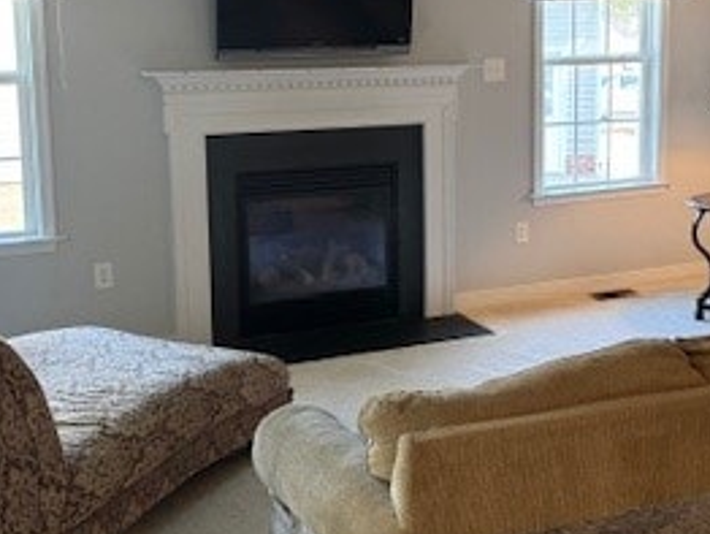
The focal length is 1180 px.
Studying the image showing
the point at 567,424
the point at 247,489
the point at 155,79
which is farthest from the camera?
the point at 155,79

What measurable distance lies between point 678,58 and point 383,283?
6.93 ft

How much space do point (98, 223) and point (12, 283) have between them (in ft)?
1.45

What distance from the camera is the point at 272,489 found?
3.20 metres

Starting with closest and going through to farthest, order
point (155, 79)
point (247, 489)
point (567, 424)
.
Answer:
point (567, 424), point (247, 489), point (155, 79)

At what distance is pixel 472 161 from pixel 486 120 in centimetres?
22

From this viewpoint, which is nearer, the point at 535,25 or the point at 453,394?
the point at 453,394

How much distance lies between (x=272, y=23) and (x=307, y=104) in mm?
426

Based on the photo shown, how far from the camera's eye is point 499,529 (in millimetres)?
2565

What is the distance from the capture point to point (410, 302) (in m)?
6.15

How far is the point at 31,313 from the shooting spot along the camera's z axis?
5488 mm

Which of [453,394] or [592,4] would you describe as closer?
[453,394]

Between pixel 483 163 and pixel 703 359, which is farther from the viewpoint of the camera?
pixel 483 163

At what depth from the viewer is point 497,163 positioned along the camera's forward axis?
6.18m

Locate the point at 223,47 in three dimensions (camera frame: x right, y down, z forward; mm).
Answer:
(-592, -1008, 5467)

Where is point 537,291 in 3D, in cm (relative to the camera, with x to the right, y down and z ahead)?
(101, 13, 644)

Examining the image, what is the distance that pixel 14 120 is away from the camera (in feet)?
17.6

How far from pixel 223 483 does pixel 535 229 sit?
2674mm

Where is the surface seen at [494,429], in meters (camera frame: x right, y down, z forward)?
(0.30, 0.35, 2.54)

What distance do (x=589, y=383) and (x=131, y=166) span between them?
331 centimetres

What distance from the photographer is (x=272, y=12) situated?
5.47 meters

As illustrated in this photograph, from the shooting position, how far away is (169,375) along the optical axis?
4159 millimetres

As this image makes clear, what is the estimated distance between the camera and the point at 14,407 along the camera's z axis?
10.9 feet
